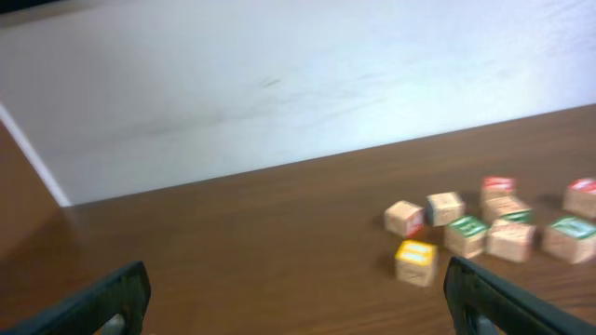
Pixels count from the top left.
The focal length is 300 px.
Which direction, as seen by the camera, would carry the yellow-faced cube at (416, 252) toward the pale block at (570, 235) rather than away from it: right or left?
Right.
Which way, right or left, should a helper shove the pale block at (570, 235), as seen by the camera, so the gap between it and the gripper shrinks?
Left.
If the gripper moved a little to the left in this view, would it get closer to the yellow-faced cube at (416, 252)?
No.
